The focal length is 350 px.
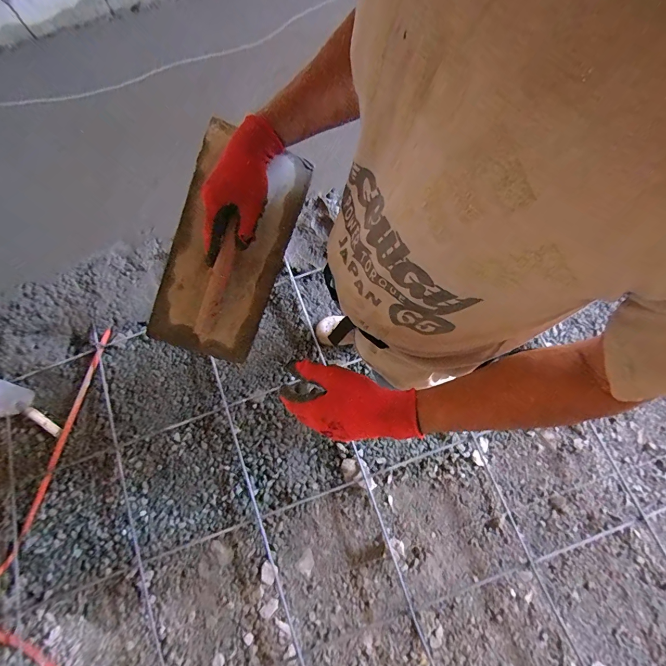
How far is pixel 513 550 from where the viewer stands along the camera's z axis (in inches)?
46.02

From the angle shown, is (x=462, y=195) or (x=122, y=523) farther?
(x=122, y=523)

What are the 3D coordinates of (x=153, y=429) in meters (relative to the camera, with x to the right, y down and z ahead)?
(-0.661, 0.356, 1.274)

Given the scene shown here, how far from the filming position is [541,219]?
17.6cm

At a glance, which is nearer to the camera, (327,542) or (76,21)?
(327,542)

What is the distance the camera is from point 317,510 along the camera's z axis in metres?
1.214

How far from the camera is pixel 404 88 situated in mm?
225

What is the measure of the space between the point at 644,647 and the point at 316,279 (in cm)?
162.7

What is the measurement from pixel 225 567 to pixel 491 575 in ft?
2.941

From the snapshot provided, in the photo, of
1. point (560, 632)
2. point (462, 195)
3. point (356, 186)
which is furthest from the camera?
point (560, 632)

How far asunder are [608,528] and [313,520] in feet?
3.243

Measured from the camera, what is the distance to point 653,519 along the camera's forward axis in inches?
45.79

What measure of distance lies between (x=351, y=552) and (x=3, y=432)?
131.3 cm

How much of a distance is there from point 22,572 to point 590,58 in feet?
5.761

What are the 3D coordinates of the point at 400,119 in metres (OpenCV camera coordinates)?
(0.047, -0.149, 0.241)

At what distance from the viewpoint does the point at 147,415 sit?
1298 mm

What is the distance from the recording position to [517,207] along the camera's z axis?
182mm

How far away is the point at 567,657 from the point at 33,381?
2.049 meters

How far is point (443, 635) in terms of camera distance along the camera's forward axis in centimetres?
111.2

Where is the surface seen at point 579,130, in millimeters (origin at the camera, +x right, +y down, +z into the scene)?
(106, -87, 148)

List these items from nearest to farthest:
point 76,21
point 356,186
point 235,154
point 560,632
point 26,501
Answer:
point 356,186 → point 235,154 → point 560,632 → point 26,501 → point 76,21

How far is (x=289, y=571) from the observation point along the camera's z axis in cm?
116.9

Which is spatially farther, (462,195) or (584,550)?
(584,550)
